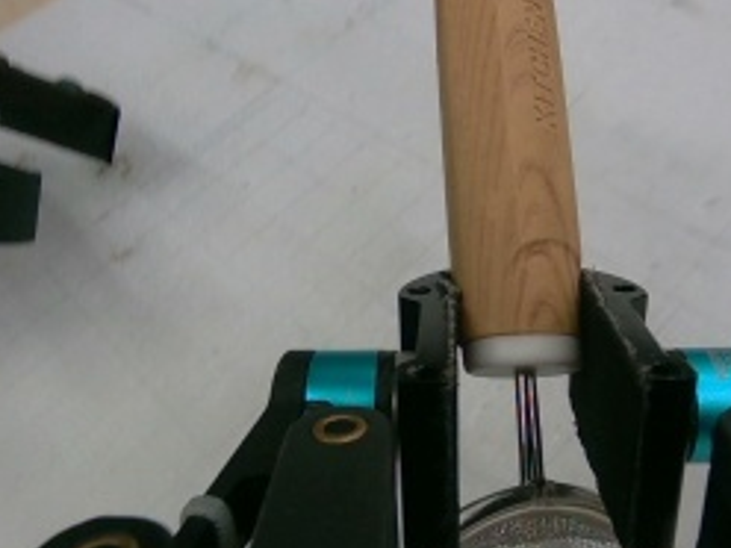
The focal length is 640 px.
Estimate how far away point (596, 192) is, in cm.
21.9
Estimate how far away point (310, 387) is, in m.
0.076
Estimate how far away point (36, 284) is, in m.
0.245
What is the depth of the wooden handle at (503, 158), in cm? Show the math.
Real size ≈ 1.8 cm
Edge pixels: (447, 163), (571, 154)
Apparent size = sqrt((571 - 447)^2 + (163 - 154)^2) = 124 px
Distance = focal length * real size / apparent size = 640 * 1.8 / 124 = 9.3 cm
